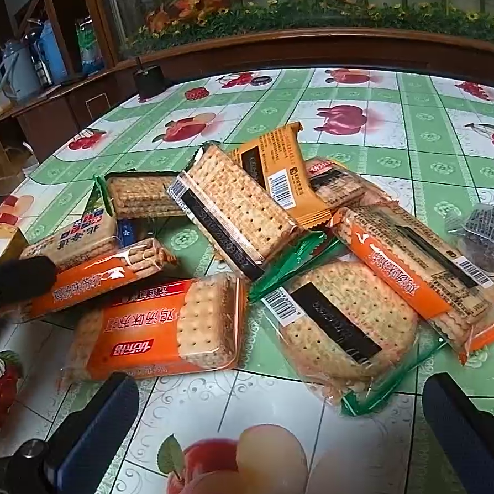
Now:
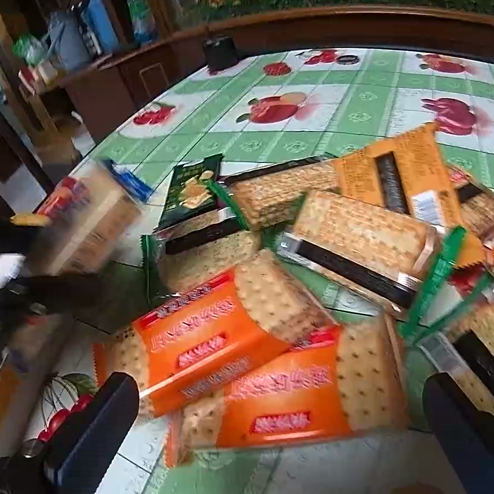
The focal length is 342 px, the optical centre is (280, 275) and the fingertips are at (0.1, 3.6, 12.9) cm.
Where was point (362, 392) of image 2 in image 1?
[195, 328]
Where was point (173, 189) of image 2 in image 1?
[91, 200]
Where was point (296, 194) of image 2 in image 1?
[160, 194]
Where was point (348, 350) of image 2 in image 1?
[193, 297]
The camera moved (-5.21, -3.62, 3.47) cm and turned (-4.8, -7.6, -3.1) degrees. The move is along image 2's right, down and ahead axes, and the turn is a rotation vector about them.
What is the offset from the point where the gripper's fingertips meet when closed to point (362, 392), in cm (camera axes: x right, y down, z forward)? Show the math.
Same point in image 1: (195, 328)
Lens distortion: small
With the camera's turn undone = (195, 328) rotated by (4.8, 7.6, 3.1) degrees = (241, 295)
Shift in x = 241 - 362 = -121 px
Pixels from centre = 241 - 280 = -39 px
Depth = (focal length * move right - pixels from centre * move ahead) / shift = (342 * (-5.21) - (-39) * 3.47) / (-121) = (-1781.82 - (-135.33)) / (-121) = -1646.49 / (-121) = 13.6 cm
Right of the camera ≈ 3.5 cm
Down from the camera ≈ 4.9 cm
From the fingertips = (right, down, depth) - fingertips = (3.5, 4.9, 13.6) - (0.1, 3.6, 12.9) = (3.4, 1.3, 0.7) cm
If I closed now, would that point be between the fingertips? maybe
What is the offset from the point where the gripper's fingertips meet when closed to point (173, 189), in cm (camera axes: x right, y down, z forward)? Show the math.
Same point in image 1: (91, 200)
Lens distortion: too large to triangulate
Depth by eye ≈ 28.3 cm
Right of the camera ≈ -9.4 cm
Down from the camera ≈ -7.6 cm
From the fingertips = (right, down, depth) - fingertips = (-9.4, -7.6, 28.3) - (0.1, 3.6, 12.9) = (-9.5, -11.2, 15.4) cm
If I closed now, would that point be between the fingertips? no
